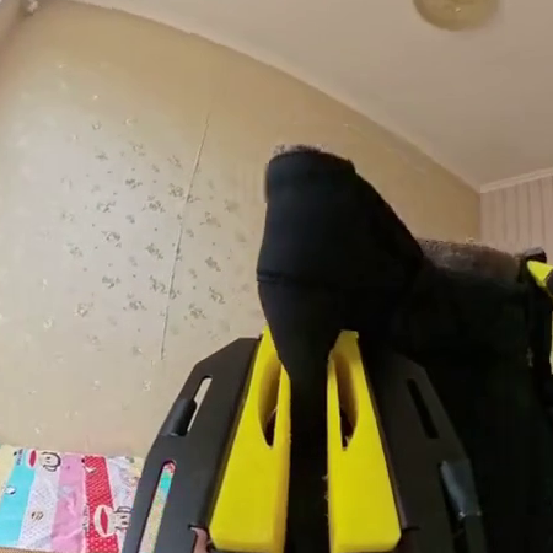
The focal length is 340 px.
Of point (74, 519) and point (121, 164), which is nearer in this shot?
point (74, 519)

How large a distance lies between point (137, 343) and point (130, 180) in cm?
95.0

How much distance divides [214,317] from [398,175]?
196.1 cm

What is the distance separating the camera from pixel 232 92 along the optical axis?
232.2cm

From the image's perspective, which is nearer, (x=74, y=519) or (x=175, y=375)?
(x=74, y=519)

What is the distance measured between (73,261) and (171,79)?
1.345 metres

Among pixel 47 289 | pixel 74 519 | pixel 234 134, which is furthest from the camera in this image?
pixel 234 134

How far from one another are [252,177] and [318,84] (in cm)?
106.0

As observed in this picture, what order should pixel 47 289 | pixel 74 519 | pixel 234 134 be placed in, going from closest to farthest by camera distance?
pixel 74 519 < pixel 47 289 < pixel 234 134

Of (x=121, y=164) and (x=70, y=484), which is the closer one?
(x=70, y=484)

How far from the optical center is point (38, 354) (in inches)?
63.50

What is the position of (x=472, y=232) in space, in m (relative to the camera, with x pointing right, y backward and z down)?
(1.949, -3.146, -0.497)

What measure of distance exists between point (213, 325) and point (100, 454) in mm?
1006

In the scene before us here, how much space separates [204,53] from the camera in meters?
2.275

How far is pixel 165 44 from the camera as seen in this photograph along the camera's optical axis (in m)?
2.155

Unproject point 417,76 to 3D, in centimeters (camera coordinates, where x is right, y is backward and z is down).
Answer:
(98.3, -224.0, -151.9)

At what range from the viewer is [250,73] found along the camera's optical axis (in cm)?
240.6

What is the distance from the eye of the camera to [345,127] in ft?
8.804

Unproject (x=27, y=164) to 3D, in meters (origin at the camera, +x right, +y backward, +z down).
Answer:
(-1.431, -1.696, -0.689)

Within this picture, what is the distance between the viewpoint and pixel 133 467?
60.20 inches

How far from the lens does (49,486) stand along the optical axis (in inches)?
46.45

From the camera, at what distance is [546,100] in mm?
1901

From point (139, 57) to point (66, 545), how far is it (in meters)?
2.688
